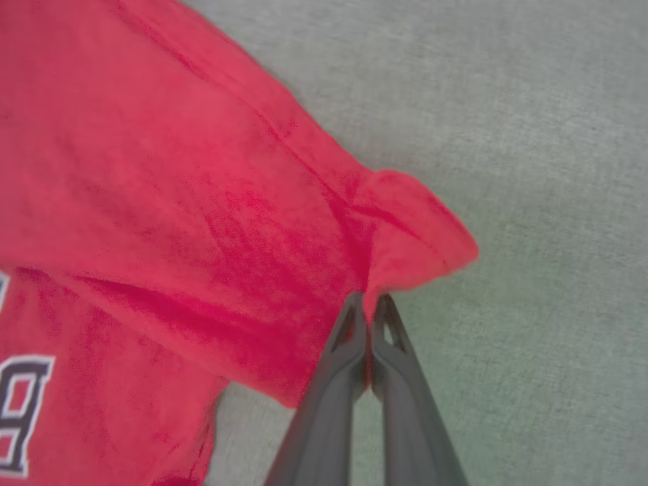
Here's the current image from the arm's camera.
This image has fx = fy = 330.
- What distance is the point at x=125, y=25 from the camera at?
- ~17.7 cm
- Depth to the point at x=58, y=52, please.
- ~17.6 cm
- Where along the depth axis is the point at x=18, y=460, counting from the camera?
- ~16.6 cm
